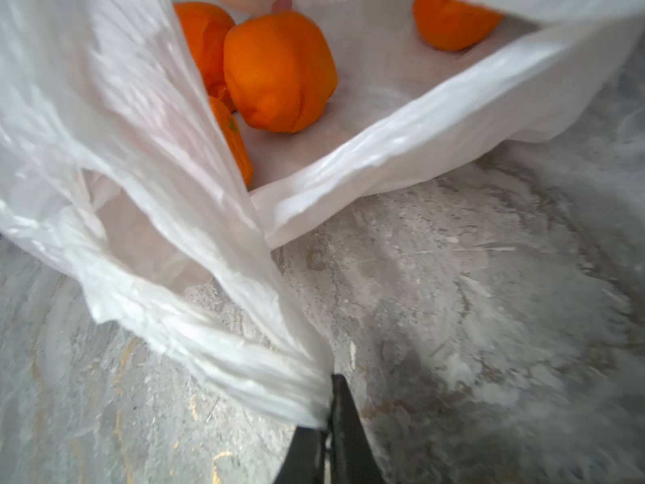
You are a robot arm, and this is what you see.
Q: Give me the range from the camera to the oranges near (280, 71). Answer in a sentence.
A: I'd say 6.4 in.
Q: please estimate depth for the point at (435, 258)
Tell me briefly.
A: Looks like 5.8 in.
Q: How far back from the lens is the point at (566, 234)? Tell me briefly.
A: Roughly 5.4 in.
